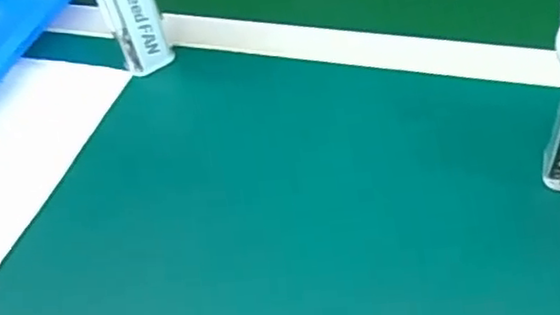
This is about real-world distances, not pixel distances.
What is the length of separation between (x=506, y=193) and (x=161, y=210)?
9.41 inches

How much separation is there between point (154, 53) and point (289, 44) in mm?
112

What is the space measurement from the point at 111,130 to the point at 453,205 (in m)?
0.27

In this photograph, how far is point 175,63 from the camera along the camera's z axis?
21.54 inches

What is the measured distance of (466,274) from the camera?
40.1 centimetres

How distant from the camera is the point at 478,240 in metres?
0.41

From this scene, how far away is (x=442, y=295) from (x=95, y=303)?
21.9 centimetres

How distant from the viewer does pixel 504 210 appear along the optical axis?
41.4 cm

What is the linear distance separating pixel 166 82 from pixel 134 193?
0.12 metres

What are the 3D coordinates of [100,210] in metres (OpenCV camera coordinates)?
(-0.123, 0.037, 0.444)

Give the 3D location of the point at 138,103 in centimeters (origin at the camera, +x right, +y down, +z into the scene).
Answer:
(-11.3, -4.3, 52.2)

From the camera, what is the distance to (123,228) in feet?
1.43

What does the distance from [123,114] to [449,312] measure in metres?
0.29

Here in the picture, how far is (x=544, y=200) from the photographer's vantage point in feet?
1.33

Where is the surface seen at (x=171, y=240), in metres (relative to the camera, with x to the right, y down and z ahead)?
(-0.074, 0.058, 0.437)

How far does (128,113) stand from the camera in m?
0.51

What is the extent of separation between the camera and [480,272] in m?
0.40

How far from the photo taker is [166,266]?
16.69 inches

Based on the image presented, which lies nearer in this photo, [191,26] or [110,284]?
[110,284]
